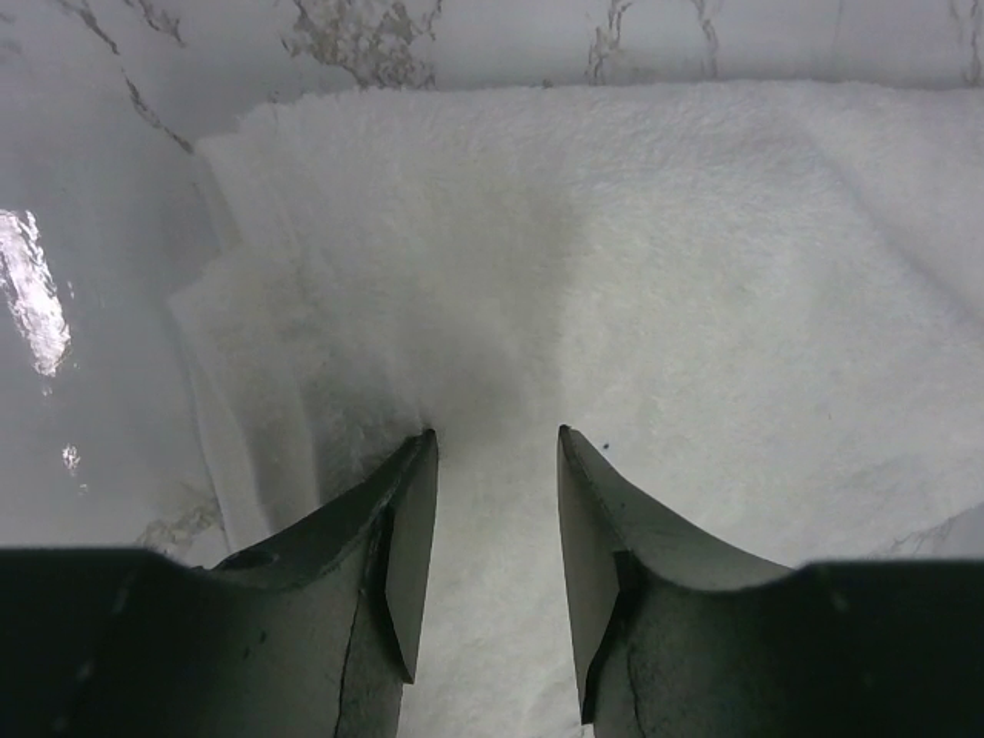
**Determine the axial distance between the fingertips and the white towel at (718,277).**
0.053 meters

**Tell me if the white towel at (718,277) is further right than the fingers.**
yes

